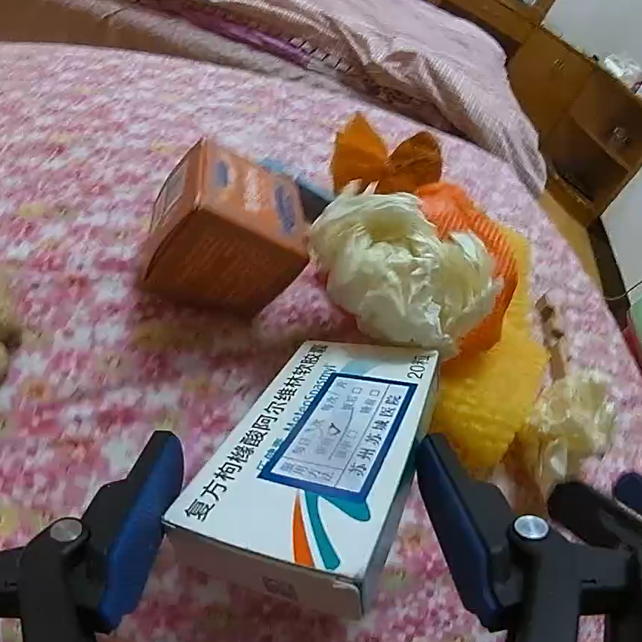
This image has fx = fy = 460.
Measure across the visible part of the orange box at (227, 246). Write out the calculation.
Real span ≈ 6.0 cm
Edge pixels: (211, 309), (250, 159)
Span in pixels = √((250 - 211)² + (309 - 159)²) = 155 px
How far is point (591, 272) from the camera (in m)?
1.844
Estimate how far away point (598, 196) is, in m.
2.161
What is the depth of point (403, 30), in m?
1.024
